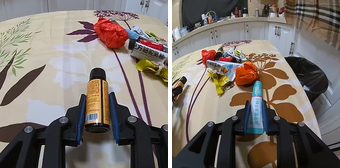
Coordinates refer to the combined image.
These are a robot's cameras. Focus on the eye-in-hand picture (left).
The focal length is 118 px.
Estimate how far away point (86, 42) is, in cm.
23.1
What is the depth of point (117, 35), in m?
0.200
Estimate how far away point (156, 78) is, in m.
0.176
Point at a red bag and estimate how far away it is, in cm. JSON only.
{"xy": [111, 33], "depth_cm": 20.0}
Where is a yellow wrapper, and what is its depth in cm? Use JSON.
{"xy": [159, 72], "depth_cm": 16.4}
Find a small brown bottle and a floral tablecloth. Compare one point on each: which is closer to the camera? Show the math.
Small brown bottle: at (97, 83), depth ≈ 11.9 cm
Floral tablecloth: at (29, 73), depth ≈ 15.9 cm
Comparison: 11.9 < 15.9
Answer: small brown bottle
